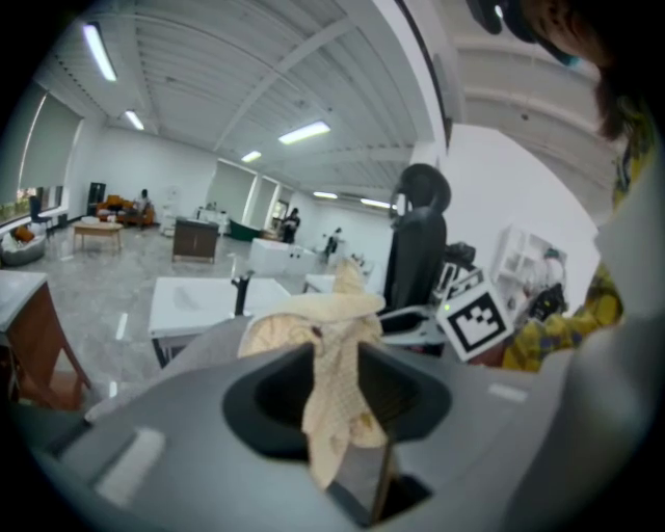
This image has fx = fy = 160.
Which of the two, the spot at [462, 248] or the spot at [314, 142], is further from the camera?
The spot at [314, 142].
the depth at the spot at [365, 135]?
About 204cm.
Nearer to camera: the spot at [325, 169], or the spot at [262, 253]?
The spot at [262, 253].
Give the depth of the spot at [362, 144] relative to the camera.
About 233cm.
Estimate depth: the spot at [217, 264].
About 268cm.
